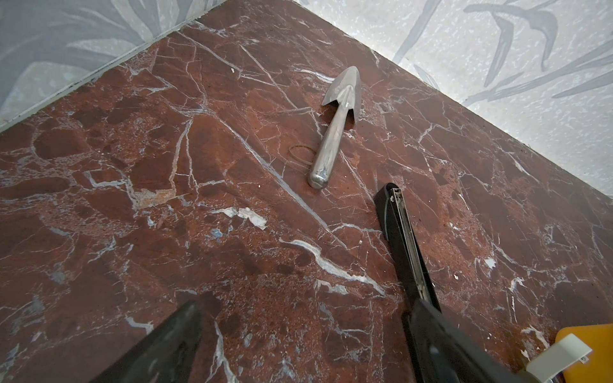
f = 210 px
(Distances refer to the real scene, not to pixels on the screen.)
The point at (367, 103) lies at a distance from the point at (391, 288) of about 11 inches.
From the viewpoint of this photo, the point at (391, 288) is 9 inches away.
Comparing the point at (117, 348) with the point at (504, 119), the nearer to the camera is the point at (117, 348).
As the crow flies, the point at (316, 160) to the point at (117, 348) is 9 inches.
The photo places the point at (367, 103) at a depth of 15 inches.
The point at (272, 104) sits 12 inches from the camera.
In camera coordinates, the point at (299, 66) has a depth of 15 inches.
